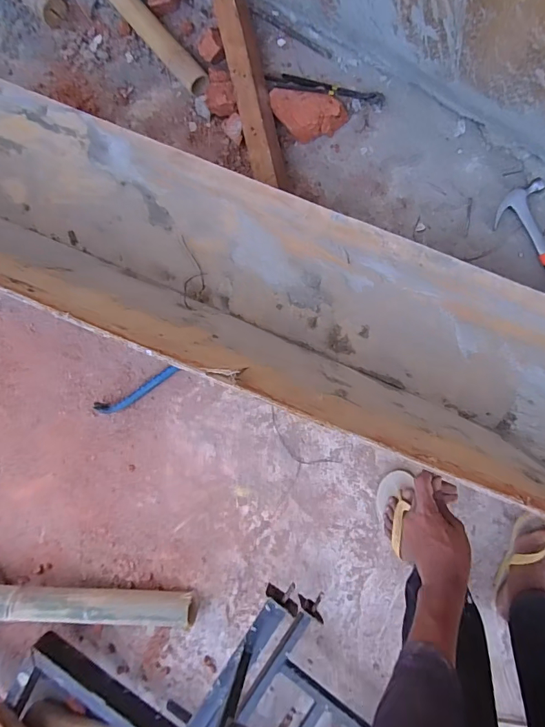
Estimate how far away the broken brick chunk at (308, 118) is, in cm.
84.5
